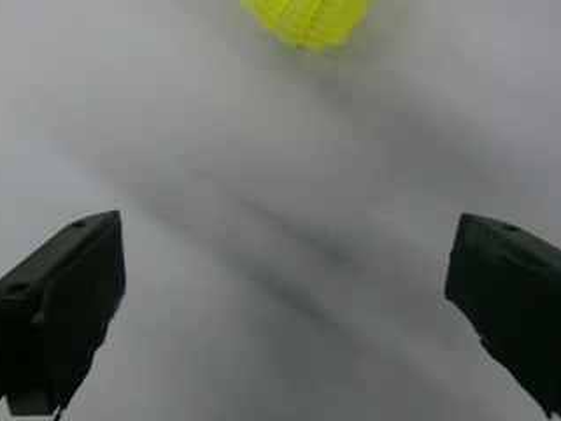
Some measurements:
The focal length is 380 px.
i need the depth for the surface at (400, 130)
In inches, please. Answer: 5.4 inches from the camera.
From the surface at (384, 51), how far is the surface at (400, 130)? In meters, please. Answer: Roughly 0.027 meters in a straight line.
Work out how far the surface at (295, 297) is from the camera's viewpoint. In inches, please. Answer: That's 5.5 inches.
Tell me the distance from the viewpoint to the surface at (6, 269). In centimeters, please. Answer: Somewhere near 13.7 centimeters.
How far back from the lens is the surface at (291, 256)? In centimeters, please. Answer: 13.9 centimeters from the camera.
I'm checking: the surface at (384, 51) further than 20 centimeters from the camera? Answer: no
